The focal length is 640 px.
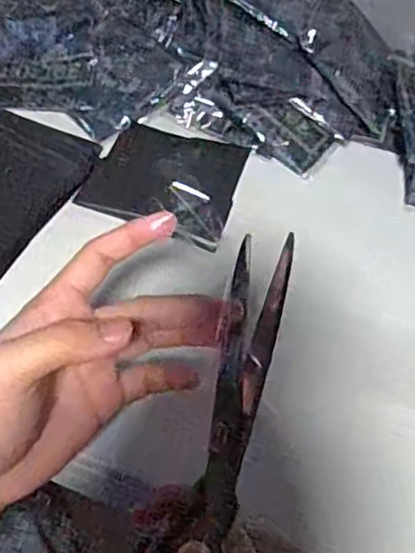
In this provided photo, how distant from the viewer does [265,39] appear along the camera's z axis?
63.0 centimetres

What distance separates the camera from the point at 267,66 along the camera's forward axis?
2.072ft

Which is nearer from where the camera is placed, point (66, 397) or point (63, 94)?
point (66, 397)

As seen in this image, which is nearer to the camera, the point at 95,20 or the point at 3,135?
the point at 3,135

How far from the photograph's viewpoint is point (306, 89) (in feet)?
2.12

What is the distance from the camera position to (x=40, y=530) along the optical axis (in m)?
0.64

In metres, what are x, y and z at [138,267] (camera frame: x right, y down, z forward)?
(-0.059, -0.008, 0.543)

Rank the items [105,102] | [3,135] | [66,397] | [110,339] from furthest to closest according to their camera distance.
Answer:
[105,102] > [3,135] > [66,397] > [110,339]

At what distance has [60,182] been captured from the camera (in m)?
0.58

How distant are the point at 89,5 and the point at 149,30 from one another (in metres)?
0.08

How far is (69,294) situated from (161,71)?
38.7 centimetres

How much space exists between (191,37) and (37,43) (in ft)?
0.57

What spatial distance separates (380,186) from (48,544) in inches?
19.16

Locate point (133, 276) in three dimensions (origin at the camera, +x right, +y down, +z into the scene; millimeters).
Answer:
(-64, -1, 543)

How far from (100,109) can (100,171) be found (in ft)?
0.29

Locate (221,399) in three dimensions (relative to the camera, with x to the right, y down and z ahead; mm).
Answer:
(7, 65, 346)

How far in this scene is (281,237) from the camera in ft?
1.89

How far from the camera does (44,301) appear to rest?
0.34 metres

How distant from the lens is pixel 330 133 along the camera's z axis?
66.9 centimetres

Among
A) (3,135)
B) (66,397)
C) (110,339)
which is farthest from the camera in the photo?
(3,135)

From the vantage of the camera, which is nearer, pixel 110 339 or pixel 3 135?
pixel 110 339

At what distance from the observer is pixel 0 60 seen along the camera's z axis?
2.193ft

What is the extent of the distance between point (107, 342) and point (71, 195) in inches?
12.15
